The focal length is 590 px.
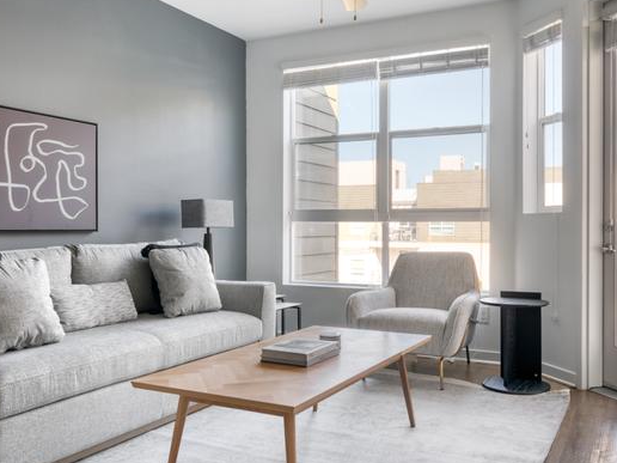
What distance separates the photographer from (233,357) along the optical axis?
2.63m

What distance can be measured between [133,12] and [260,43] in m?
1.44

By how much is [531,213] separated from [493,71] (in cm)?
115

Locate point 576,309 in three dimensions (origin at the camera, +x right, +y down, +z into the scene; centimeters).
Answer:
(173, 50, 371)

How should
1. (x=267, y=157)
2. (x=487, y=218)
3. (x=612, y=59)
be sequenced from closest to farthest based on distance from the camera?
(x=612, y=59), (x=487, y=218), (x=267, y=157)

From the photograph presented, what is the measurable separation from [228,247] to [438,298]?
1936 millimetres

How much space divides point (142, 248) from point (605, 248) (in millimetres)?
2991

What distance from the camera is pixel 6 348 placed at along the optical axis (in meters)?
2.58

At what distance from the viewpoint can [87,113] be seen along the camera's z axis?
3889mm

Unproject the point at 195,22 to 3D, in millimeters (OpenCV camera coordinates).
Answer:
(-920, -1709, 4814)

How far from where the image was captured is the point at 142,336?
120 inches

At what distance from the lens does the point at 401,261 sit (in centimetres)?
458

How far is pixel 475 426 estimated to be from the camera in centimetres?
297

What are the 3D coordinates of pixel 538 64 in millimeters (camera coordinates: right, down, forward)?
(1714, -1247, 4292)

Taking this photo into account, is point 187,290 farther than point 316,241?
No

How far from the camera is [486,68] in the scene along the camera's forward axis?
457cm

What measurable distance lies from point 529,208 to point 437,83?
1290 mm

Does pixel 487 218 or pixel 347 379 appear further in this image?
pixel 487 218

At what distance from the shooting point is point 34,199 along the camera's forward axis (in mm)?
3510

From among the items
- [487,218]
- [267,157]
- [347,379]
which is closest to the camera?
[347,379]

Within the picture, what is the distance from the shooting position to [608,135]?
143 inches

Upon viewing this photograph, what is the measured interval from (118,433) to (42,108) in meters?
2.00

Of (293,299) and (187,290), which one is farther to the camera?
(293,299)
